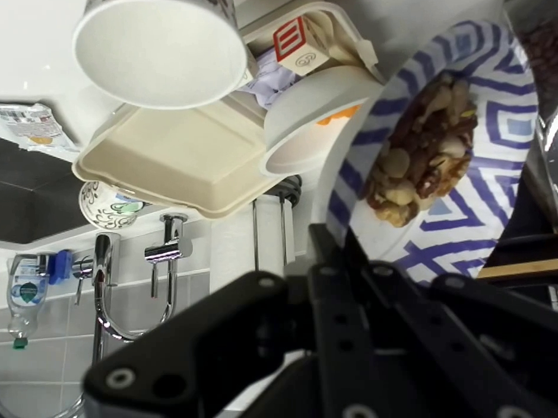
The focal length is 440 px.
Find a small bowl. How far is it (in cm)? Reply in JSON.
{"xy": [110, 209], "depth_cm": 59.1}
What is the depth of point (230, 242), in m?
0.63
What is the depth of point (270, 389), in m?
0.09
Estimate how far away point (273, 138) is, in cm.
37.9
